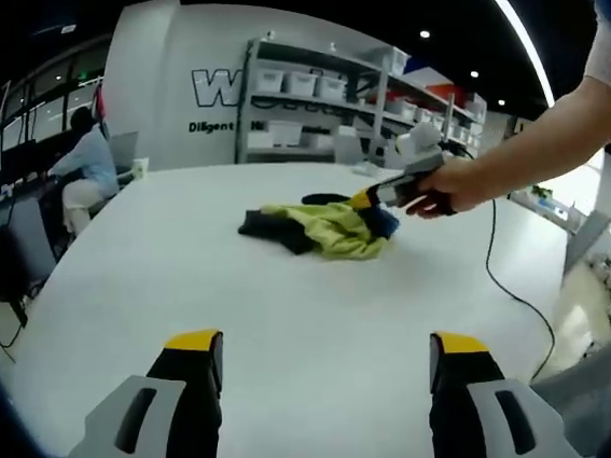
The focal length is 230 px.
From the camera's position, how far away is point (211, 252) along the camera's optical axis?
35.2 cm

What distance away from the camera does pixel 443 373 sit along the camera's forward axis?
63mm

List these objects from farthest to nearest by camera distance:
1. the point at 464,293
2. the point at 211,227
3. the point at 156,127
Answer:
the point at 156,127 > the point at 211,227 > the point at 464,293

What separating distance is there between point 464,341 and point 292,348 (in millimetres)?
170

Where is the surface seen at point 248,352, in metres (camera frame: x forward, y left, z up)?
(0.197, 0.058, -0.120)

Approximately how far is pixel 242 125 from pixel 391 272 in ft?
6.502

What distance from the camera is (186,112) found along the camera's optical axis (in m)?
2.063

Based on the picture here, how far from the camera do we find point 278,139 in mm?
2266

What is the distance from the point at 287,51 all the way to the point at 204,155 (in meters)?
1.468

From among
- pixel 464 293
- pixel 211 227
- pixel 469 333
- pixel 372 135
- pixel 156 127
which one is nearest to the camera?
pixel 469 333

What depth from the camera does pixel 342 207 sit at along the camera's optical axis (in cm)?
40.5

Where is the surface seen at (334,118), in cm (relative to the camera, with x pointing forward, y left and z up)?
(282.0, -36.9, 150.1)

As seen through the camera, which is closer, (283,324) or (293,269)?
(283,324)

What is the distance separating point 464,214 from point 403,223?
0.360 m

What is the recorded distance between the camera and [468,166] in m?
0.264

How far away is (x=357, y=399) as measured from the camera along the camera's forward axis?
0.156 meters

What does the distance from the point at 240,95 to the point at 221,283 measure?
260.4 cm

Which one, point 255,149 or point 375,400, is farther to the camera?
point 255,149

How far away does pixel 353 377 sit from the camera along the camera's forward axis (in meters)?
0.178

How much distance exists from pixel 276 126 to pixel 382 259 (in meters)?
2.176

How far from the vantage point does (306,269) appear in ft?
1.100

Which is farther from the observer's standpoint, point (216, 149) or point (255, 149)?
point (216, 149)

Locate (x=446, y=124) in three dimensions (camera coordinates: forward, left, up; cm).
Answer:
(287.9, -221.9, 170.5)
